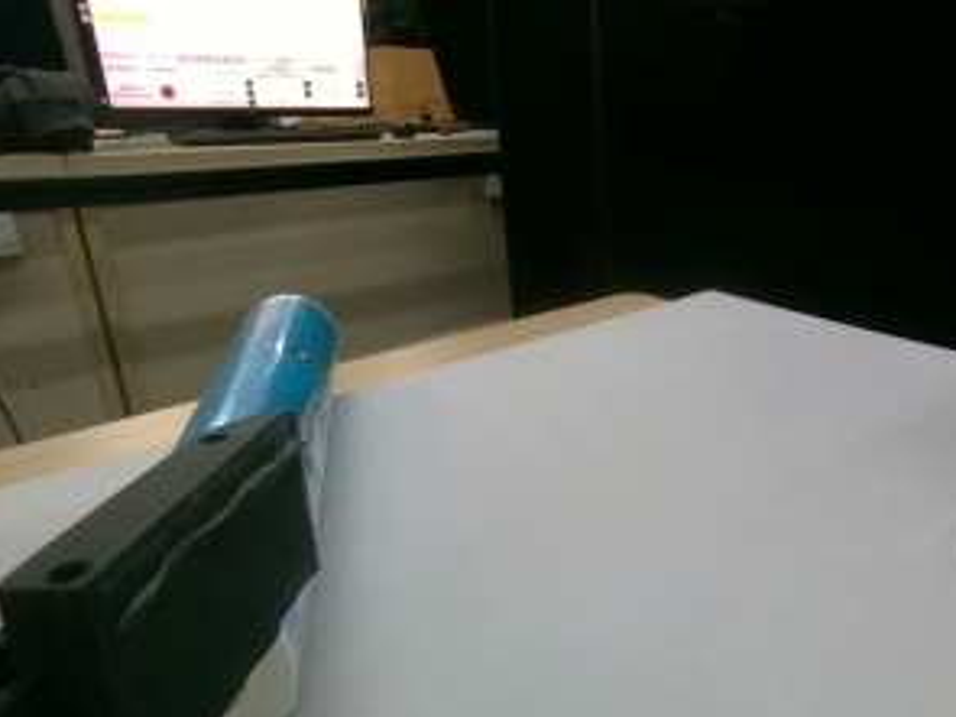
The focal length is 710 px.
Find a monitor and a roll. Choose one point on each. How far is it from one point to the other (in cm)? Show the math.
Monitor: at (228, 53), depth ≈ 129.5 cm
Roll: at (273, 377), depth ≈ 32.9 cm
Gap across the image ≈ 79.5 cm
Depth gap = 129.5 − 32.9 = 96.6 cm
Total distance = √(gap across the image² + depth gap²) = √(79.5² + 96.6²) = 125.1 cm
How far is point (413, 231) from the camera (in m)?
1.77
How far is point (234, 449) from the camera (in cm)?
7.8
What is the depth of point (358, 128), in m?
1.43
